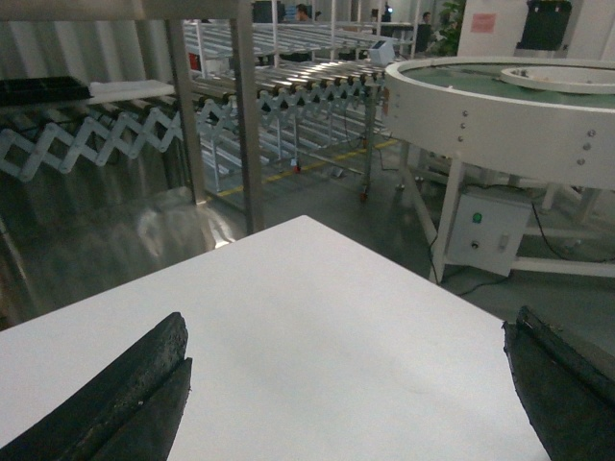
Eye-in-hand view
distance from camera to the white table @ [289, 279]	22 in
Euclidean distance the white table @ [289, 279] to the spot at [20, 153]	47 in
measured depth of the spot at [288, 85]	76 in
